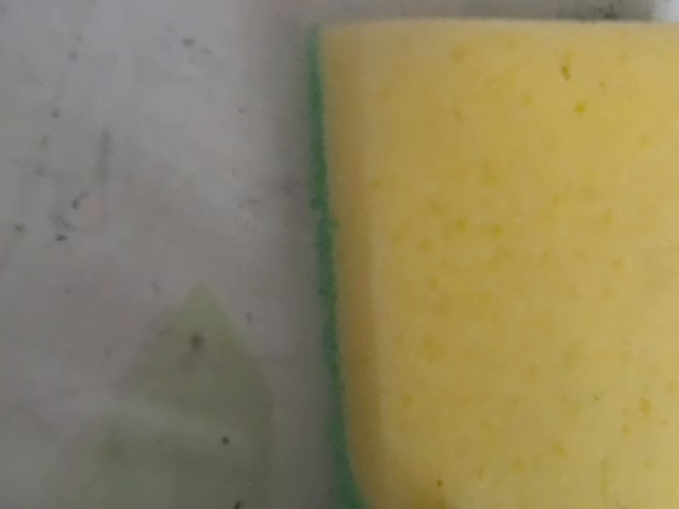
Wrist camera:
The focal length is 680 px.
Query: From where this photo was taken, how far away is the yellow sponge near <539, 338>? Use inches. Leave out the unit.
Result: 3.7
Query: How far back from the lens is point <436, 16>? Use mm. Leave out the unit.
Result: 99
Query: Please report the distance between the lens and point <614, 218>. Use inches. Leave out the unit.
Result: 3.7
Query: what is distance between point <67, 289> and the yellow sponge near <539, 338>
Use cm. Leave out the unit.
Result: 6.0
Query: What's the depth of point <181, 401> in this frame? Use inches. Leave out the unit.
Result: 3.8
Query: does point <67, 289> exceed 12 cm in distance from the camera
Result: Nope
